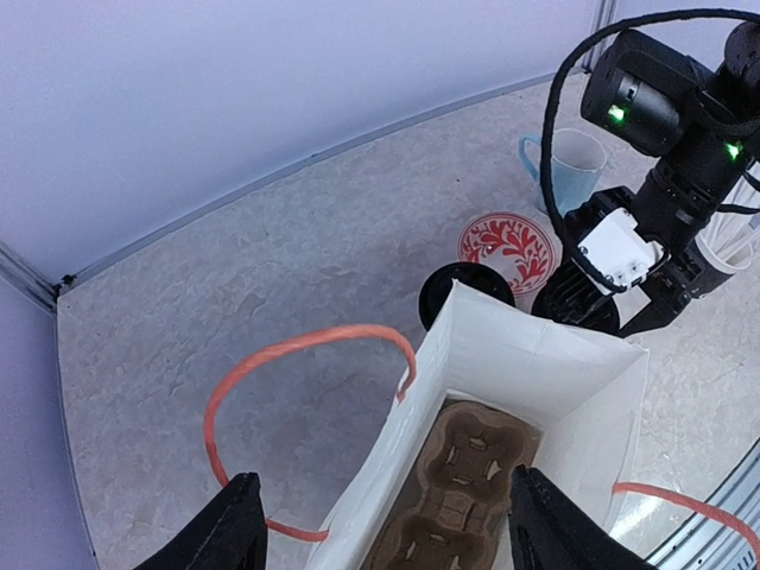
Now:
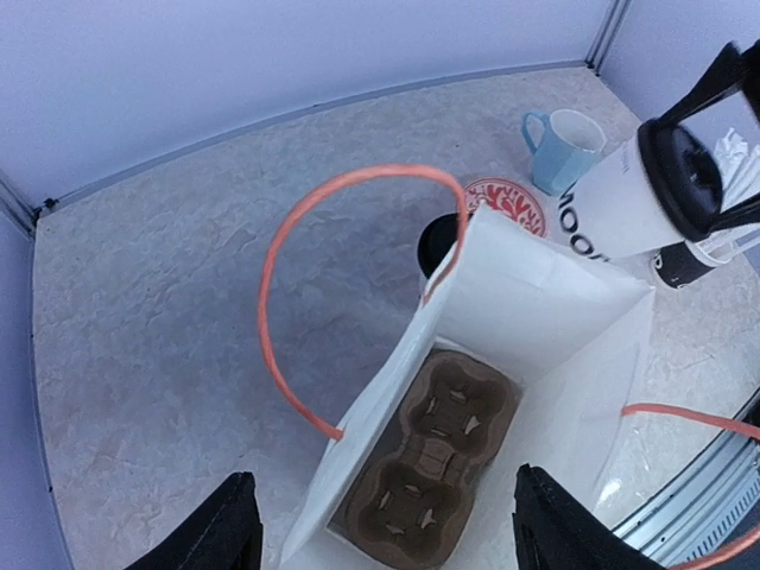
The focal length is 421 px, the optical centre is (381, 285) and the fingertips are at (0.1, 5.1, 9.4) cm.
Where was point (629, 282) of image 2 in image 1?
[622, 345]
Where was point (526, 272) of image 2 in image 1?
[517, 340]
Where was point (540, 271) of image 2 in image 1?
[531, 338]
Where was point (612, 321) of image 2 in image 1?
[612, 377]
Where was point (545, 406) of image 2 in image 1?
[558, 456]
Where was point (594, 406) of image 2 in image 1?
[591, 475]
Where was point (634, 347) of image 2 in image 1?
[629, 414]
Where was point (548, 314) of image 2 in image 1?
[545, 372]
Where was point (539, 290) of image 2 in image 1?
[532, 354]
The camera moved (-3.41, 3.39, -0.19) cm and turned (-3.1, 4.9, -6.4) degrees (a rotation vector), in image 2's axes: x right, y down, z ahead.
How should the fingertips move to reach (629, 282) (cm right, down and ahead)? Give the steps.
Match in image 1: (622, 345)
Lens distortion: too large to triangulate
Estimated depth ≈ 20.4 cm
Right of the camera ≈ 13.7 cm
Down from the camera ≈ -0.2 cm
From the fingertips = (right, down, depth) − fingertips = (13.7, -0.2, 20.4) − (0.1, 5.1, 9.4) = (13.6, -5.3, 11.0) cm
Is that point where the fingertips would close? no
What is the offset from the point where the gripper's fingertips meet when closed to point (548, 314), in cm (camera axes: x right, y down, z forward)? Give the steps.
Match in image 1: (545, 372)
Lens distortion: small
Without the rotation = (545, 372) rotated by (3.1, -4.9, 6.4) degrees = (494, 361)
Parallax in x = 494 − 548 = -54 px
Pixels from centre = 494 − 381 = 113 px
Depth = (focal length × move right − pixels from centre × move ahead) ÷ parallax = (421 × (-3.41) − 113 × (-0.19)) ÷ (-54) = (-1435.61 − (-21.47)) ÷ (-54) = -1414.14 ÷ (-54) = 26.2 cm
Right of the camera ≈ 11.0 cm
Down from the camera ≈ 1.9 cm
From the fingertips = (right, down, depth) − fingertips = (11.0, 1.9, 26.2) − (0.1, 5.1, 9.4) = (10.9, -3.2, 16.8) cm
Is that point where the fingertips would close? no
